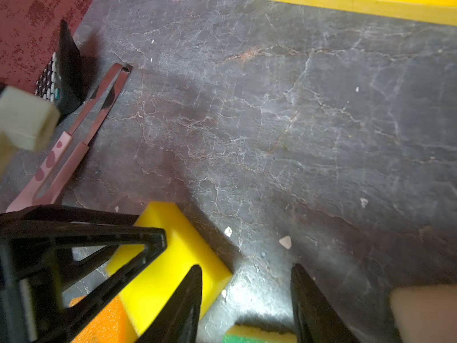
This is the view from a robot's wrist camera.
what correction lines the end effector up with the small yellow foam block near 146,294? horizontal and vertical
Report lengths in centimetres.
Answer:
Go 7.0 cm to the left and 5.7 cm down.
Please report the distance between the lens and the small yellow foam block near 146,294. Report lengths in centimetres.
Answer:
Maybe 14.4 cm.
